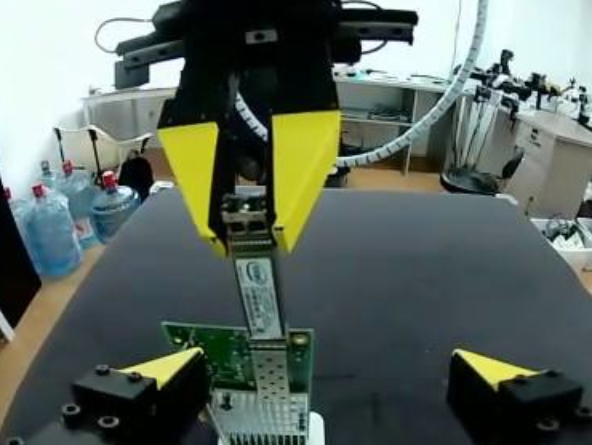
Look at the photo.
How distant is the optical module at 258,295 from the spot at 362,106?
8.9 ft

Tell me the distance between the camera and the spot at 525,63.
7.1 ft

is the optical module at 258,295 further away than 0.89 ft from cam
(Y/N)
N

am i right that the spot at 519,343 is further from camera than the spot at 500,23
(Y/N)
N

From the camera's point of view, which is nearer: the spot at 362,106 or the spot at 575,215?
The spot at 575,215

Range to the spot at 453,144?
7.8 ft

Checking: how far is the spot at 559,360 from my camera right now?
0.8 ft

